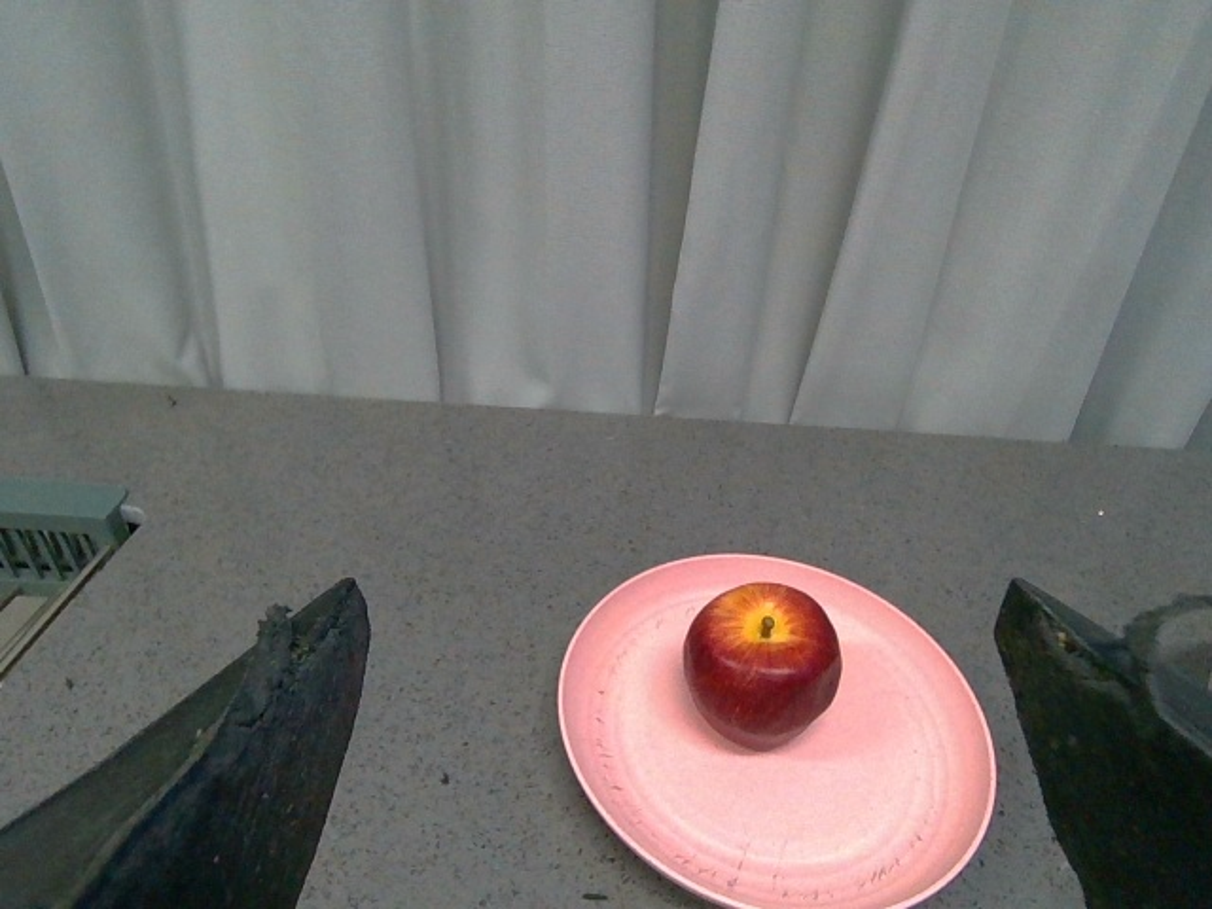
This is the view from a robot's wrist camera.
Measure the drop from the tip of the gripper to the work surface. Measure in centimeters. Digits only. 27.7
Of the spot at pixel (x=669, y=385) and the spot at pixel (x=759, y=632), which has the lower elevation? spot at pixel (x=669, y=385)
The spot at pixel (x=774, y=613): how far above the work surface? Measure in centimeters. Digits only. 7.9
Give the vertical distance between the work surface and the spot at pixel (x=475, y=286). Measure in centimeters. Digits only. 11.8
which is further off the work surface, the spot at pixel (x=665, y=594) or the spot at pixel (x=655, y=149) spot at pixel (x=655, y=149)
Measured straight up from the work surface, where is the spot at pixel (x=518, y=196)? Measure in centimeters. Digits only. 19.7
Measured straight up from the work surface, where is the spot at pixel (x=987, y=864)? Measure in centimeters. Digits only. 0.0
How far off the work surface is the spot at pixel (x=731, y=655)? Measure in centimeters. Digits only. 7.2
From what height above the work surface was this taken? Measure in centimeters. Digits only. 34.8
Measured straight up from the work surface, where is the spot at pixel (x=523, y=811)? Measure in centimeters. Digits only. 0.0
